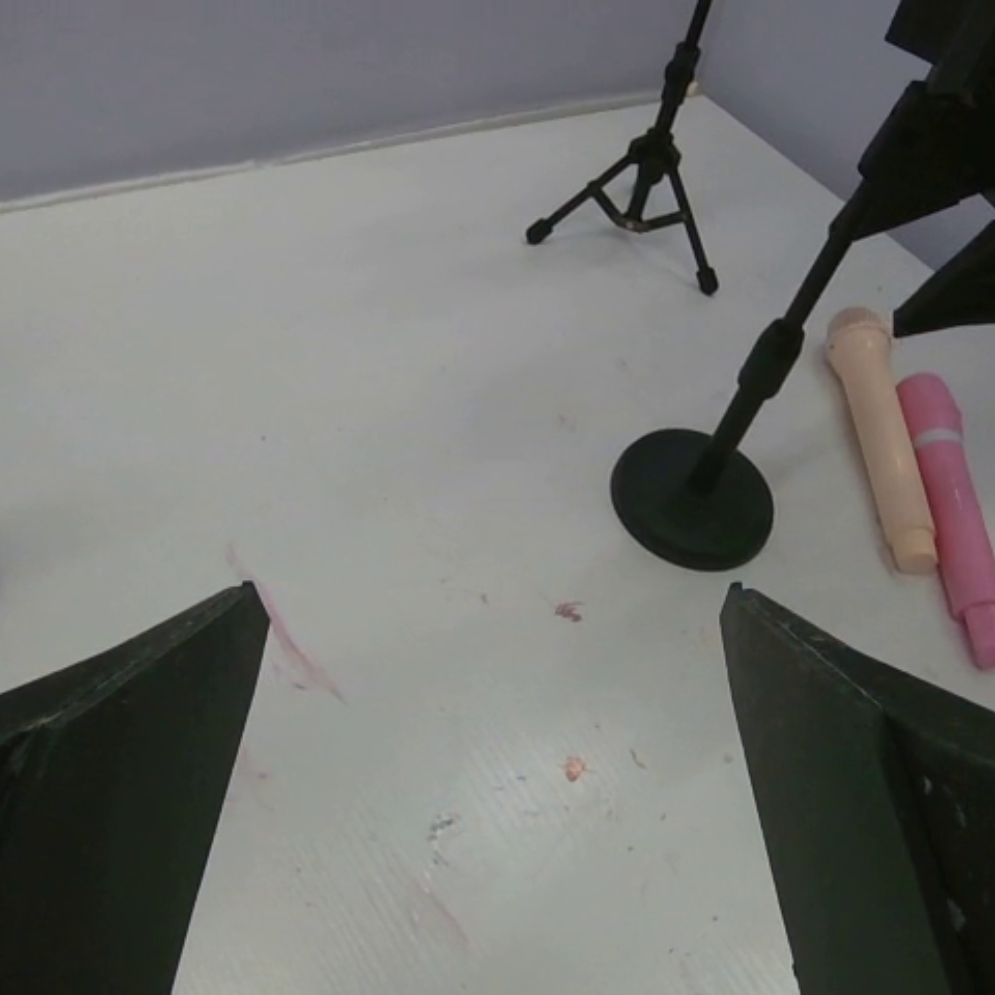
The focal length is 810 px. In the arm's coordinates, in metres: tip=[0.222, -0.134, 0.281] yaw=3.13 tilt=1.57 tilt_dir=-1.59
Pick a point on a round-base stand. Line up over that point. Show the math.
Round-base stand: at (716, 529)
Spot straight below the gripper: (391, 935)
Offset right in the image ≈ 0.179 m
Offset up in the image ≈ 0.236 m
Image right, in the arm's axes = (cos(yaw), sin(yaw)) = (cos(3.13), sin(3.13)) = (-1.000, 0.012)
Image up, in the arm's axes = (-sin(yaw), cos(yaw)) = (-0.012, -1.000)
Move = offset right * image right + offset up * image up = 0.179 * (-1.000, 0.012) + 0.236 * (-0.012, -1.000) = (-0.182, -0.234) m
Goal = tip + move = (0.222, -0.134) + (-0.182, -0.234) = (0.040, -0.368) m
Distance to move = sqrt((-0.182)^2 + (-0.234)^2) = 0.296 m
Lined up before moving (within 0.02 m)? 0.296 >= 0.02, so no
